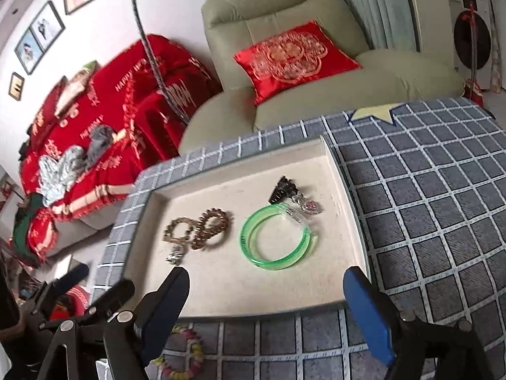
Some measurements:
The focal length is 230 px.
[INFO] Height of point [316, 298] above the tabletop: 0.0 cm
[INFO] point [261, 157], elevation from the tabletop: 2.5 cm
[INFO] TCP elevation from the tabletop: 8.6 cm
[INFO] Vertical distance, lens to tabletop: 20.3 cm
